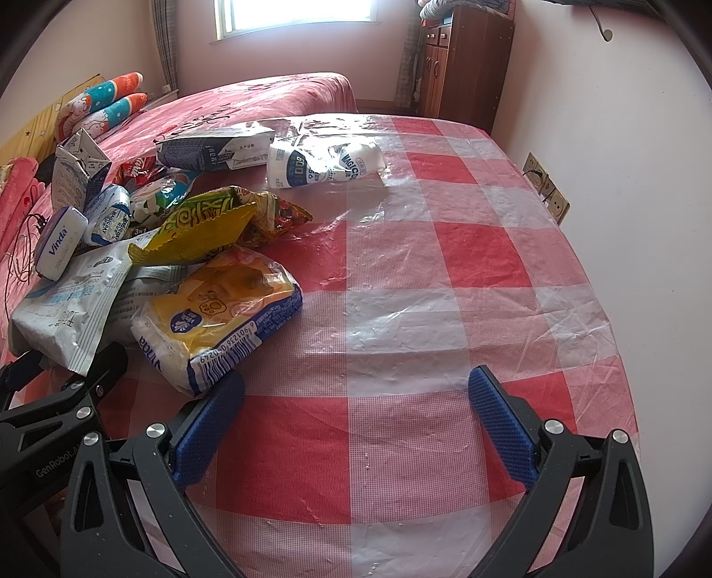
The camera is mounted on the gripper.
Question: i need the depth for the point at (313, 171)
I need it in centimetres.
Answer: About 17.9 centimetres.

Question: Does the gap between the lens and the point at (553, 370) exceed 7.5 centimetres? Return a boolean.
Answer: True

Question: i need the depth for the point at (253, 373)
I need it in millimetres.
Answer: About 116 millimetres.

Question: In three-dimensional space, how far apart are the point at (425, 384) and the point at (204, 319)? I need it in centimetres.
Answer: About 9.9 centimetres.

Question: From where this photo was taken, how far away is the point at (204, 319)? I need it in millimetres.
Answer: About 101 millimetres.

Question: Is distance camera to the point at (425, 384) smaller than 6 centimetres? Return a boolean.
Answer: False

